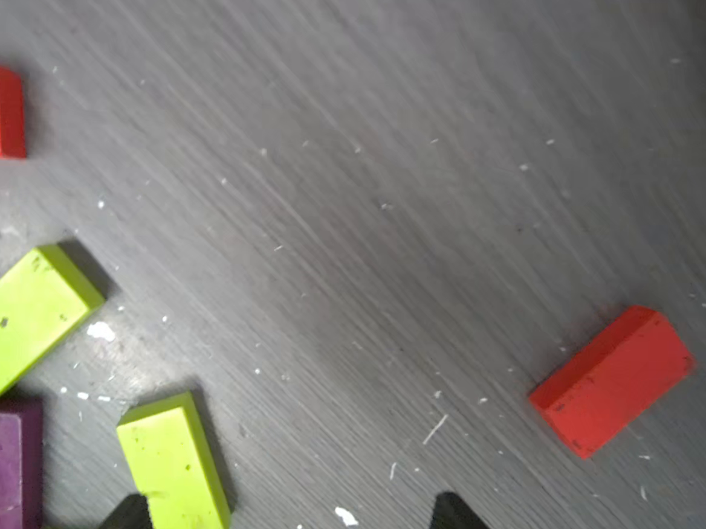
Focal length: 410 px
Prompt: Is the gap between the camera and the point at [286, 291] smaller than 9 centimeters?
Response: No

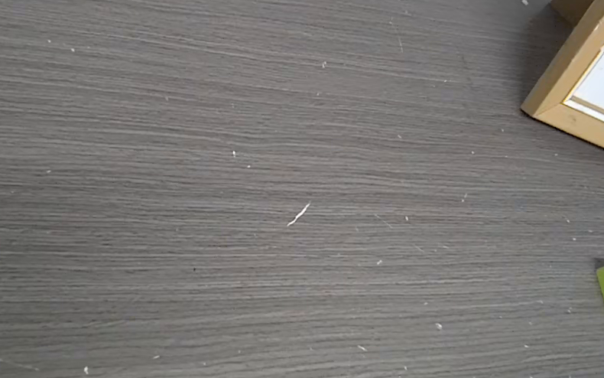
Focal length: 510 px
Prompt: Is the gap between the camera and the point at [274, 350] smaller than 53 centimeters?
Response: Yes

